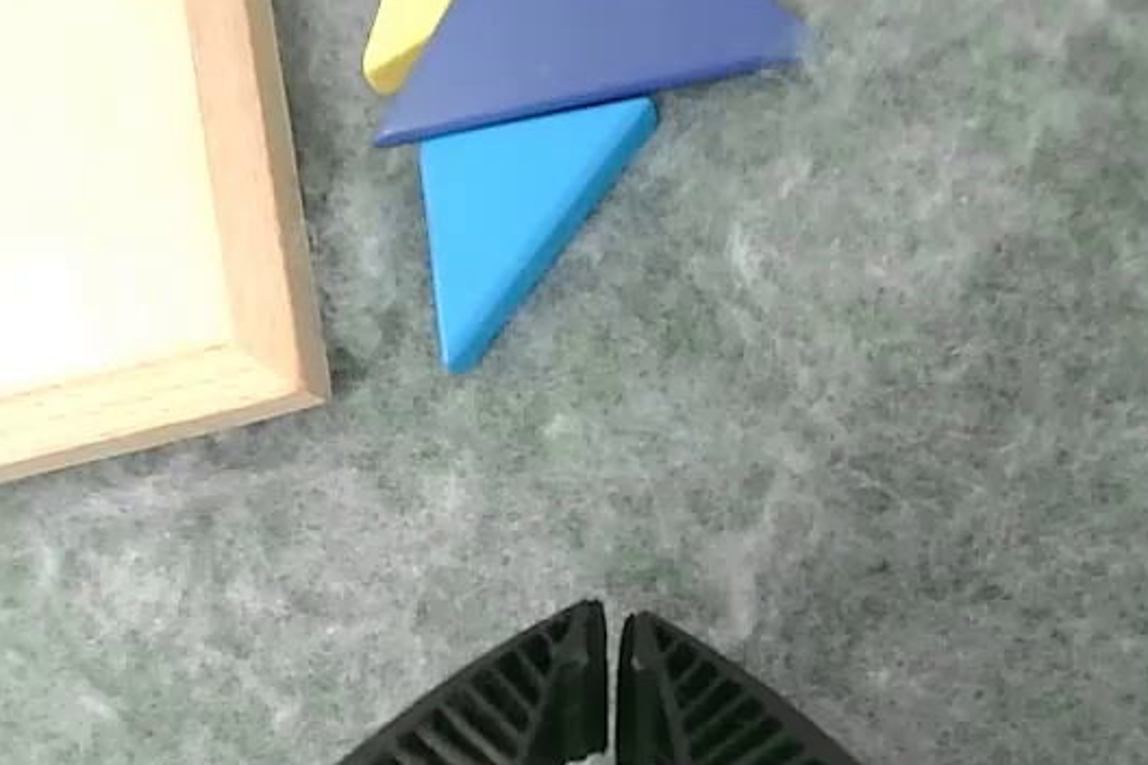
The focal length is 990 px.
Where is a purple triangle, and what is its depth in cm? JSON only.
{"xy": [590, 35], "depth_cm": 14.4}
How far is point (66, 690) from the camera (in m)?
0.15
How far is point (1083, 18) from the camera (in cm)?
13.6
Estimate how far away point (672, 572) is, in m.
0.14
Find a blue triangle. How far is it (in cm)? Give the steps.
Location: (514, 207)
Edge pixels: (426, 140), (564, 246)
Apparent size = sqrt((564 - 426)**2 + (246 - 140)**2) = 174 px
Real size ~ 2.6 cm
Distance = focal length * real size / apparent size = 990 * 2.6 / 174 = 14.8 cm
